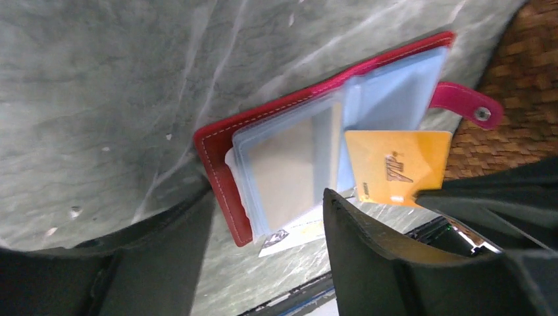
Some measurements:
From the lens, the tan-orange credit card at (395, 165) is about 0.179 m away.
A string stretched from point (464, 143) to the tan-orange credit card at (395, 165) would measure 0.145 m.
The range from the camera to point (464, 143) is 0.274 m.
In this image, the depth of point (66, 108) is roughly 0.089 m.
The z-distance from the camera to point (357, 127) is 0.170 m.
